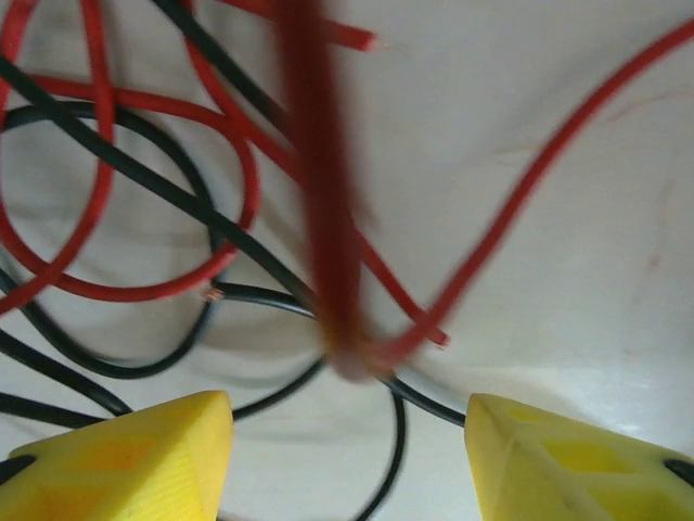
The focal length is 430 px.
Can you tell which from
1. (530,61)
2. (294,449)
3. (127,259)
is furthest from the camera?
(294,449)

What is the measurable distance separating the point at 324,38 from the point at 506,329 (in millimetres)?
76

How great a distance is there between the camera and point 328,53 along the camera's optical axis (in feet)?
0.264

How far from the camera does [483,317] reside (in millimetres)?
101

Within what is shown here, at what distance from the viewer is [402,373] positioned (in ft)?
0.358

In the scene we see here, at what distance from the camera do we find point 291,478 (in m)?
0.126

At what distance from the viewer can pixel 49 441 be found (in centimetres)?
6.9

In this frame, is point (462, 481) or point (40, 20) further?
point (462, 481)

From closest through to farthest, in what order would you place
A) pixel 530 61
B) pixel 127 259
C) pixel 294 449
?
1. pixel 530 61
2. pixel 127 259
3. pixel 294 449

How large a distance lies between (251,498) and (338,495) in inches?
1.08

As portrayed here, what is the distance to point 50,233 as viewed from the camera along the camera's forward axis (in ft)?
0.322

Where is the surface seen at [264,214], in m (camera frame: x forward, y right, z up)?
(0.094, -0.018, 0.010)

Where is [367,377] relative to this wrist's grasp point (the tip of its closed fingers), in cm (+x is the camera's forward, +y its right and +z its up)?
(1.6, 0.4, 0.4)

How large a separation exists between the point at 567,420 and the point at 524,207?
43 mm

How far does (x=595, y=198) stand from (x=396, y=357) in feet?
0.188

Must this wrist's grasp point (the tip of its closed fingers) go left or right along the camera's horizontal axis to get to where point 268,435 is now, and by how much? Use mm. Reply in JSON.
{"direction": "left", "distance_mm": 23}

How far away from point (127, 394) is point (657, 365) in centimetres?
13.8

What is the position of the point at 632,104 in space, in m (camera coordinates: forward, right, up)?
(0.081, 0.055, 0.030)

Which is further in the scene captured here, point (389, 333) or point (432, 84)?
point (389, 333)

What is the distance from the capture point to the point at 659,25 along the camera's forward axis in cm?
7.6

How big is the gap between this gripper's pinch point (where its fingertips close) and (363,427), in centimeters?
2.6

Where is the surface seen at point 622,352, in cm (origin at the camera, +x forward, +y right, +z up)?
(10.3, 6.8, -2.2)

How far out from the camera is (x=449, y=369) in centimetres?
10.8

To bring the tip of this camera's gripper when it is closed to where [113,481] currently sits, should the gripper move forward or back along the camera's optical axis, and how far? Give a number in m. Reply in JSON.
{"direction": "back", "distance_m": 0.035}

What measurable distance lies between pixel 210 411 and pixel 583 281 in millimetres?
85

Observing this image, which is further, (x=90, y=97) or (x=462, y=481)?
(x=462, y=481)

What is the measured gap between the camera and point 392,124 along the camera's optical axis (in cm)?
8.5
